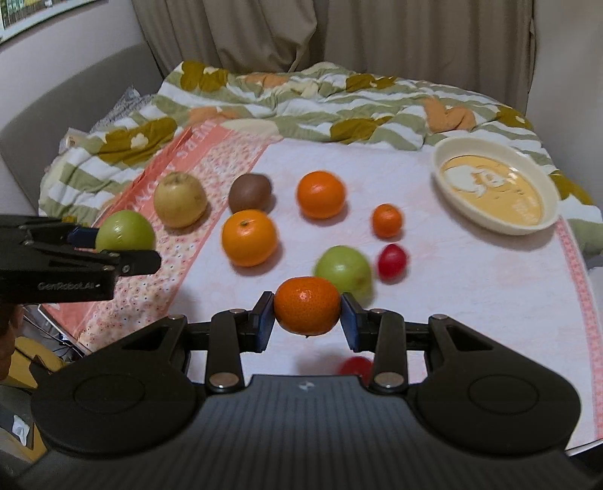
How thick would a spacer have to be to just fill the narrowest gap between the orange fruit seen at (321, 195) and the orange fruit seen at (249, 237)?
about 4.5 centimetres
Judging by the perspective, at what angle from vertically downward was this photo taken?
about 40 degrees
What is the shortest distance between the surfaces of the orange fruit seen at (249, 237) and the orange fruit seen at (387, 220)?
about 10.0 centimetres
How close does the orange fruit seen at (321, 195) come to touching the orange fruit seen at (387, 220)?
about 3.4 centimetres
